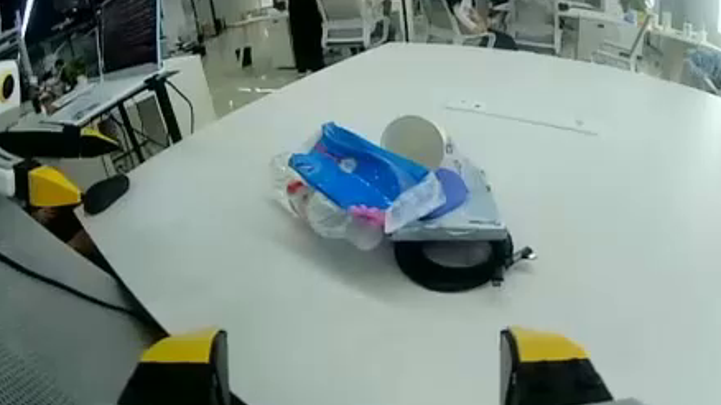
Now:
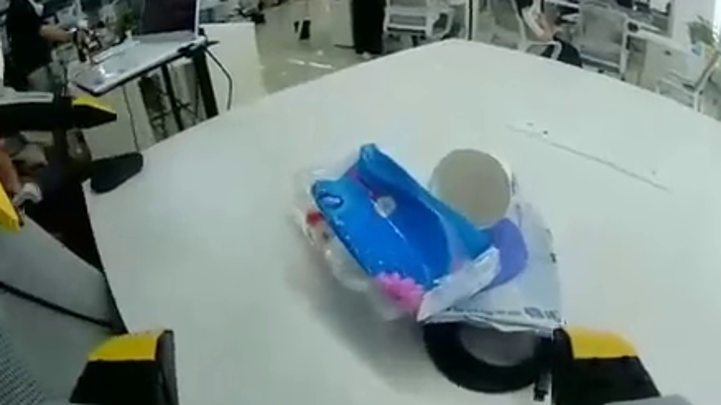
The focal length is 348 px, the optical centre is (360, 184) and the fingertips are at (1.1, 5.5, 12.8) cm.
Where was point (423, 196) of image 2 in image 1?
[376, 151]
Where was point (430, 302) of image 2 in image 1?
[392, 218]
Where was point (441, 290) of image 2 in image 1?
[399, 208]
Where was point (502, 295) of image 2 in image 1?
[452, 218]
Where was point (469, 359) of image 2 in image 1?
[436, 267]
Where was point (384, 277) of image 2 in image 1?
[354, 208]
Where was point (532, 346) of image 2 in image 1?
[485, 252]
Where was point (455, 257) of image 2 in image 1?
[406, 186]
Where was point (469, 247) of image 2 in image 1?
[415, 177]
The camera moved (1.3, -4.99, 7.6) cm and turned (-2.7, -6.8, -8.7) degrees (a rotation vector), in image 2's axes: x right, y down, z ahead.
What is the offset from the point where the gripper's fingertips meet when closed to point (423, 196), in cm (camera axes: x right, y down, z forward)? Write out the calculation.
Match in image 1: (376, 151)
Lens distortion: small
Without the rotation = (376, 151) rotated by (2.7, 6.8, 8.7) degrees = (424, 140)
Disparity in y = 140 - 196 = -56 px
Pixels from centre = 140 - 184 = -44 px
Depth = (focal length * move down - pixels from centre * move ahead) / disparity = (348 * (-4.99) - (-44) * 7.6) / (-56) = (-1736.52 - (-334.4)) / (-56) = -1402.12 / (-56) = 25.0 cm
Right of the camera = (x - centre x) * depth / focal length = (423 - 360) * 25.0 / 348 = 4.5 cm
Down from the camera = (y - centre y) * depth / focal length = (196 - 184) * 25.0 / 348 = 0.9 cm
Offset = (right, down, depth) - fingertips = (4.5, 0.9, 25.0) - (1.1, 5.5, 12.8) = (3.4, -4.6, 12.2) cm
Between the fingers? no
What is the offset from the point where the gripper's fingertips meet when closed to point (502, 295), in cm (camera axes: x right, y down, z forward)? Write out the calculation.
Match in image 1: (452, 218)
Lens distortion: too large to triangulate
Estimated depth: about 23.2 cm
Right of the camera: about 10.5 cm
Down from the camera: about 8.2 cm
Offset = (right, down, depth) - fingertips = (10.5, 8.2, 23.2) - (1.1, 5.5, 12.8) = (9.4, 2.7, 10.4) cm
Between the fingers? no
